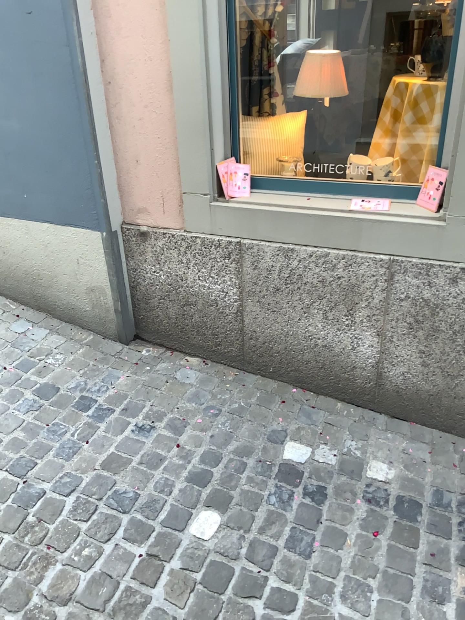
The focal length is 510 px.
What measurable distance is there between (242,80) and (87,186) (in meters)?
0.83

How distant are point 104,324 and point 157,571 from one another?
1.35 metres

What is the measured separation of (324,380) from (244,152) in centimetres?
107

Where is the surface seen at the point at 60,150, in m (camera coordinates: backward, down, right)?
(-2.28, -0.68, -0.76)

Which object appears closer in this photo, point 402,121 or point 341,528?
point 341,528

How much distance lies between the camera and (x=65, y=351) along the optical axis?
253cm

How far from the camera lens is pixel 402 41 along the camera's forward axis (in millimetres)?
3018

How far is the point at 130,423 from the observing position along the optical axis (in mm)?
2146

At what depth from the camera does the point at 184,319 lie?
8.22ft

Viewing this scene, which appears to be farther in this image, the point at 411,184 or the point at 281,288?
the point at 281,288

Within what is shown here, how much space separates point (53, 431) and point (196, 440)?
58 cm

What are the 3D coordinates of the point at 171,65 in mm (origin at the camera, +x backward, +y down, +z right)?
(-2000, -926, -232)

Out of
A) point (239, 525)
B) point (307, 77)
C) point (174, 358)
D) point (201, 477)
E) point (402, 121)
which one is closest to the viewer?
point (239, 525)

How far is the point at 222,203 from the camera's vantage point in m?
2.17

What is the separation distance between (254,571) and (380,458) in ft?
2.31

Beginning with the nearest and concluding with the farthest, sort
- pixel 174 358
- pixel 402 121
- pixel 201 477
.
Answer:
pixel 201 477 < pixel 402 121 < pixel 174 358

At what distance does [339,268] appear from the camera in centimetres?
206

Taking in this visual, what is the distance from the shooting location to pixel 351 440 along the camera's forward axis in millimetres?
2105

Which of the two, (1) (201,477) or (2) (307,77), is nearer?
(1) (201,477)

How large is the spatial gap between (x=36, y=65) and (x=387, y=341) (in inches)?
72.7

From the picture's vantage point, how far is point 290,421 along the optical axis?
2.19m

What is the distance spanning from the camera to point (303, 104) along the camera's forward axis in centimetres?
237

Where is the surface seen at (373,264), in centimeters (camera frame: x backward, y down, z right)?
(-200, -15, 55)
